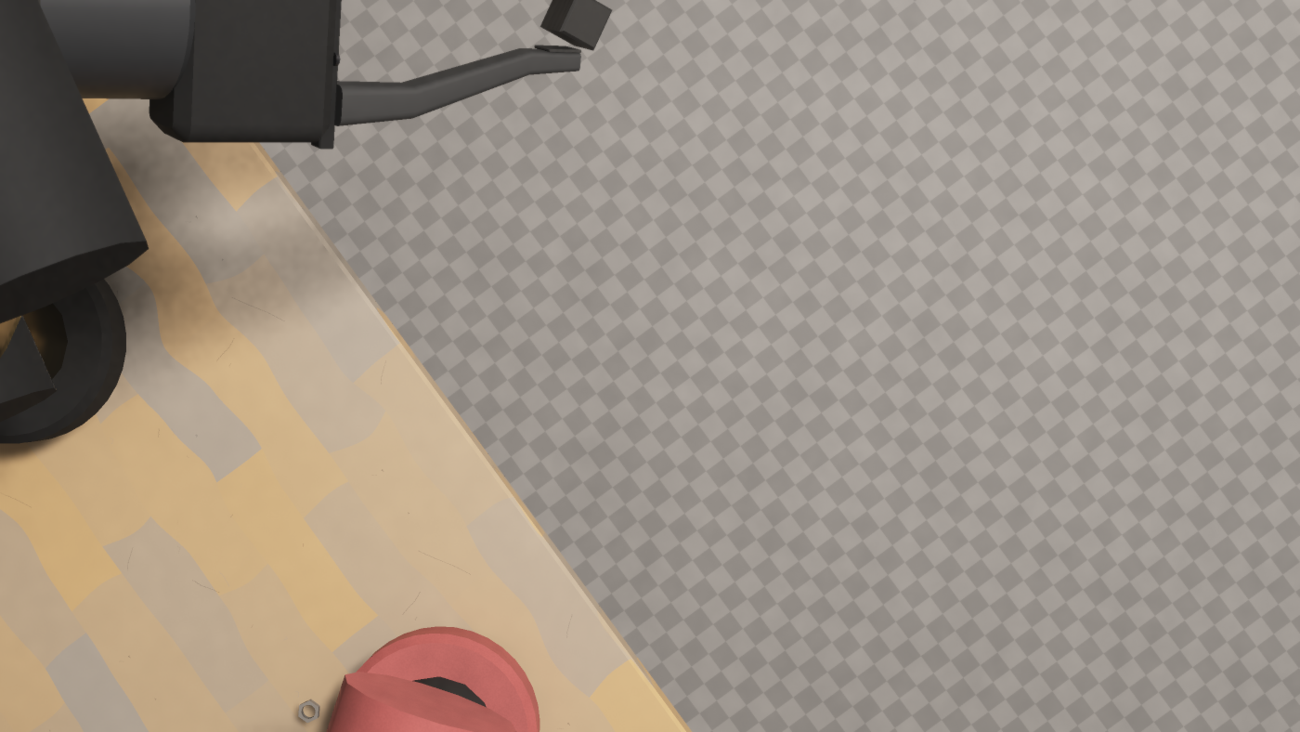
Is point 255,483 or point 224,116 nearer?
point 224,116

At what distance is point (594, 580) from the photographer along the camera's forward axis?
1.854 meters

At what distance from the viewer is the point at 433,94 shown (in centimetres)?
79.3

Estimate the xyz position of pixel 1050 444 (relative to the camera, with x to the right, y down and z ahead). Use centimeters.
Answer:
(35.8, 7.0, 185.4)

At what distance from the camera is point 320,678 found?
1.030 meters

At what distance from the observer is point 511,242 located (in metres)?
1.854

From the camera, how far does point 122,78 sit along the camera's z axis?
2.330ft

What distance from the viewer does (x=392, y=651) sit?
0.996 m

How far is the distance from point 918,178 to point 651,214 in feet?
0.790

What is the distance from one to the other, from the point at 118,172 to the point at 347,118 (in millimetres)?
297

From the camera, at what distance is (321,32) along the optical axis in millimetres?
751

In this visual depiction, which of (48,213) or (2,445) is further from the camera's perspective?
(2,445)

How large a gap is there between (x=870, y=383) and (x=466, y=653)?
2.995 feet

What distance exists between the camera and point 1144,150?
185.4cm

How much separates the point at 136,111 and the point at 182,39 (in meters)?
0.336

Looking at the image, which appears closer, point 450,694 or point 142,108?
point 450,694

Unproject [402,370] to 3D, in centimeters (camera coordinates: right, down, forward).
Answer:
(-12.3, 0.2, 103.0)
